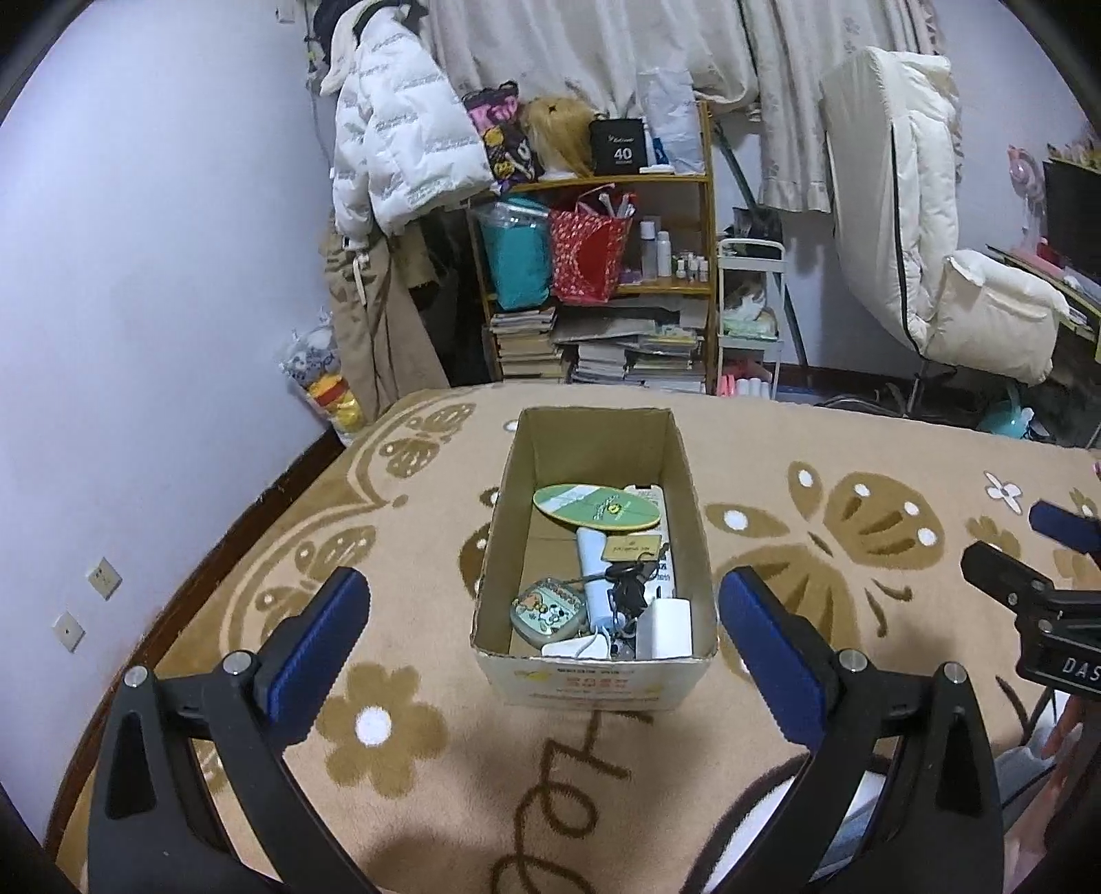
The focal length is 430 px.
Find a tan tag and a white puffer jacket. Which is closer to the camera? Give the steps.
Tan tag: pixel (632, 547), depth ≈ 34.2 cm
White puffer jacket: pixel (395, 151), depth ≈ 69.9 cm
Comparison: 34.2 < 69.9
Closer to the camera: tan tag
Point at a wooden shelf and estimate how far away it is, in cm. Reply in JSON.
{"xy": [669, 179], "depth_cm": 89.5}
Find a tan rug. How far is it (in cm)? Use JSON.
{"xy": [272, 558], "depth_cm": 42.9}
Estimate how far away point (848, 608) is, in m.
0.290
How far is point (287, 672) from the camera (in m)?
0.061
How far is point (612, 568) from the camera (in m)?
0.323
